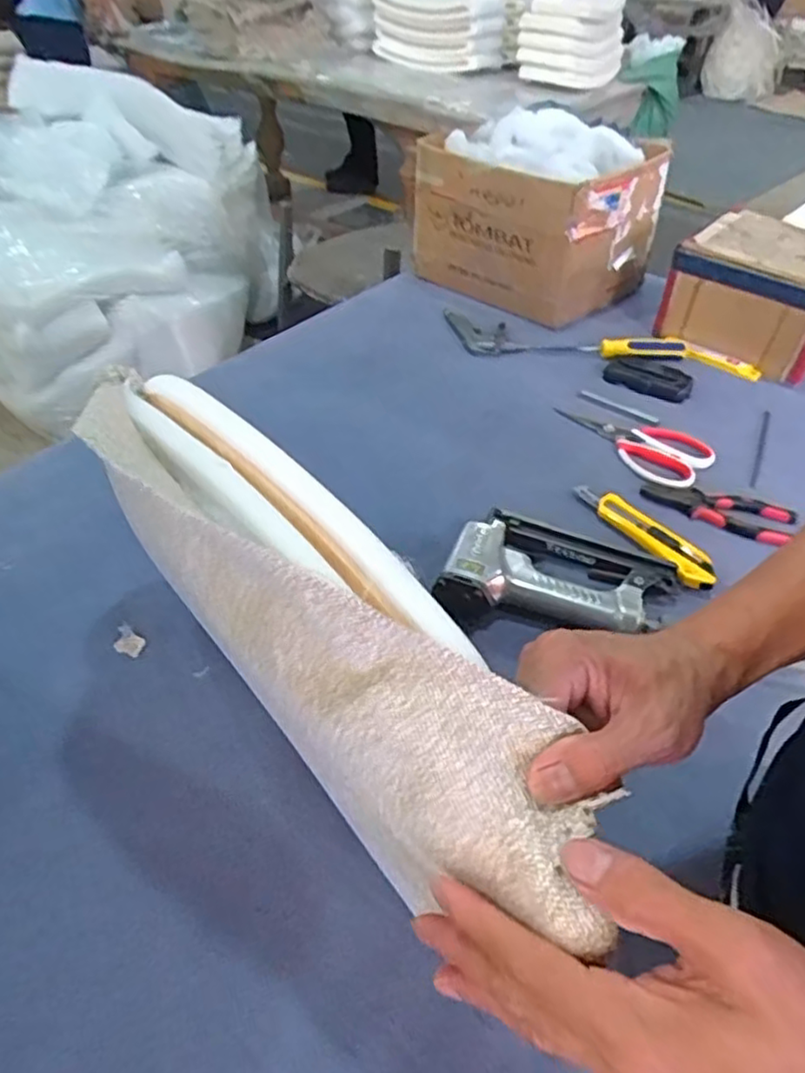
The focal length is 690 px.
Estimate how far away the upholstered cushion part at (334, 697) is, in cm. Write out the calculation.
Edges: (166, 376), (599, 962)
Real span ≈ 39.1 cm
Span in pixels = √((599 − 166)² + (962 − 376)²) = 729 px
Distance = focal length × real span / span in pixels = 690 × 39.1 / 729 = 37.0 cm
